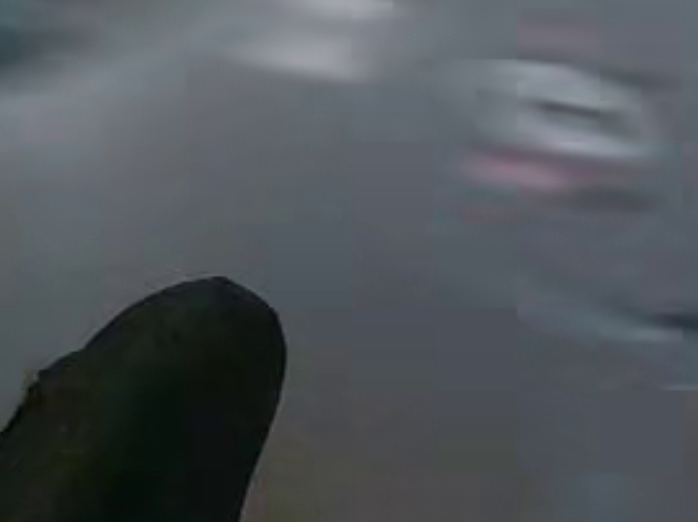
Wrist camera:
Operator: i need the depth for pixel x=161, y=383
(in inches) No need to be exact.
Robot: Roughly 3in.
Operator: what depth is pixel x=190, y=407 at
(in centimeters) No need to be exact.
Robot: About 8cm.
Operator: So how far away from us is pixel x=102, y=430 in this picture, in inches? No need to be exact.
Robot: About 3in from the camera.
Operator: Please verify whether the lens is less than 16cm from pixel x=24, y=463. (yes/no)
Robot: Yes
